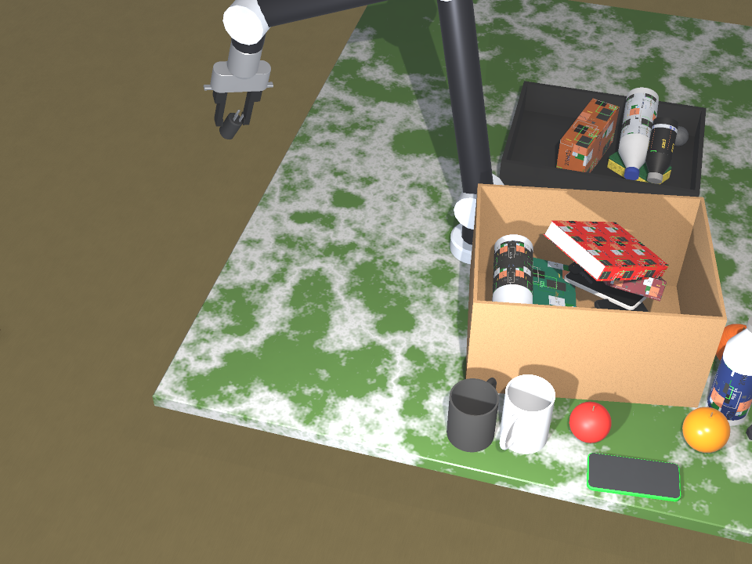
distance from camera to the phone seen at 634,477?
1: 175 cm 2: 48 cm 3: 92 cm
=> 1
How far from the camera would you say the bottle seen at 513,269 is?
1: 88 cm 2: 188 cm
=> 2
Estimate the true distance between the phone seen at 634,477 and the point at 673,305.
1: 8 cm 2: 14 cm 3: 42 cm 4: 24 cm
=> 3
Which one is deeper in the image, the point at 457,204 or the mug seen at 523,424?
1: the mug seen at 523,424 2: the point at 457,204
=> 2
